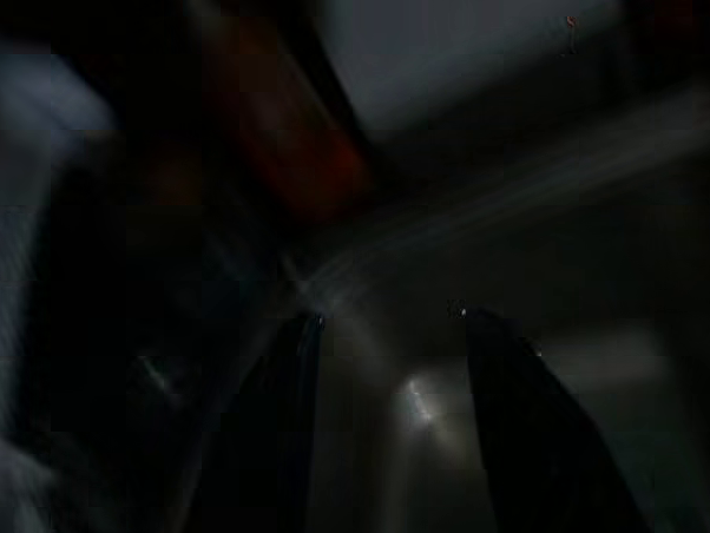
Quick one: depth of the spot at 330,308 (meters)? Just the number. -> 0.456
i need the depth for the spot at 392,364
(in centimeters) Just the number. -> 50.2
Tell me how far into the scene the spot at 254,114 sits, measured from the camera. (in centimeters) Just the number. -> 45.8
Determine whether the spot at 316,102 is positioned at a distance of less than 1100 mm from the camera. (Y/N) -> Y
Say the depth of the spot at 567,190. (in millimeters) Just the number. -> 344
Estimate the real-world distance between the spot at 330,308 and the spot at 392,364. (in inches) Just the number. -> 3.9
